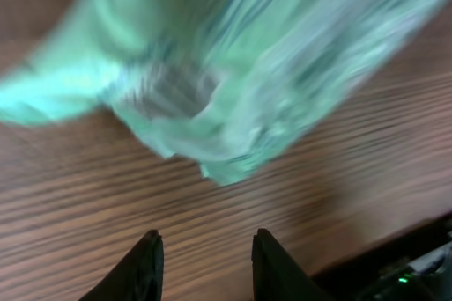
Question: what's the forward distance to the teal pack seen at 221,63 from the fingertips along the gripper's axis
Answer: 2.7 centimetres more.

